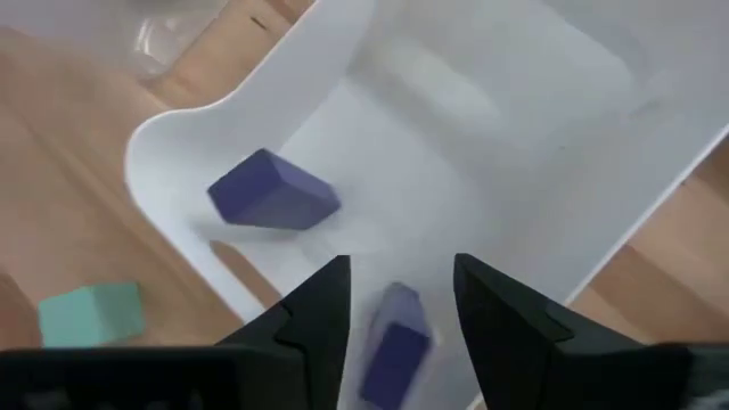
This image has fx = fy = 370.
Prompt: How much more must the gripper move forward for its fingers to be level with the purple block near (269, 195)? [cm] No need to be exact.
Response: around 2 centimetres

Prompt: Give the lateral move that would center the gripper on the purple block near (269, 195). [cm] No need to be exact.
Response: left: 4 centimetres

Prompt: Identify whether the teal cube near (92, 317) is left or right of the gripper in the image.
Response: left

